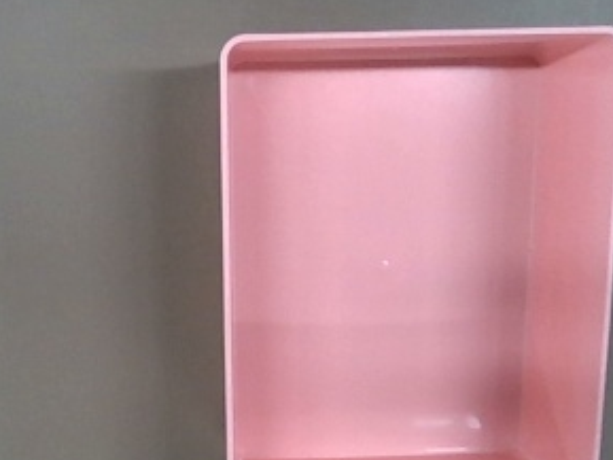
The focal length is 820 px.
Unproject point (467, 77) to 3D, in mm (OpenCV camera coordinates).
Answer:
(111, -107, 604)

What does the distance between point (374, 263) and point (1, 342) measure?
0.924ft

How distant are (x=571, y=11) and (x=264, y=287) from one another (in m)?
0.289

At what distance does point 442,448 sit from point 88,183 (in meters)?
0.335

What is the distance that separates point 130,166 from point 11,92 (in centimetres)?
9.8

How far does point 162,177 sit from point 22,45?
134 mm

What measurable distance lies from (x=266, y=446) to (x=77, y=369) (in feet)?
0.508

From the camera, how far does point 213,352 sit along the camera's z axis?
60.8 centimetres

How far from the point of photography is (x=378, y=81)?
59.5 centimetres

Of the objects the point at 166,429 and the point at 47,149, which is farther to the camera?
the point at 166,429

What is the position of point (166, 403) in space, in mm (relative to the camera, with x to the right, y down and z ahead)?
(-106, 131, 608)

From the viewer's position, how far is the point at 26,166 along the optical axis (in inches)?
22.31

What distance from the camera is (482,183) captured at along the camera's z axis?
61.7 centimetres

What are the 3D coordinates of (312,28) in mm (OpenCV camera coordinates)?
(3, -140, 582)

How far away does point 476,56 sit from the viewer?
23.37 inches

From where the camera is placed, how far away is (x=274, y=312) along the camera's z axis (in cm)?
60.8

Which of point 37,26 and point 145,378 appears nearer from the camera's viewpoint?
point 37,26

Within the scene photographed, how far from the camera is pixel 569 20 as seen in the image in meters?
0.608

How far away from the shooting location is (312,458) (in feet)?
2.066

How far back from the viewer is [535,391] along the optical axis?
0.633m
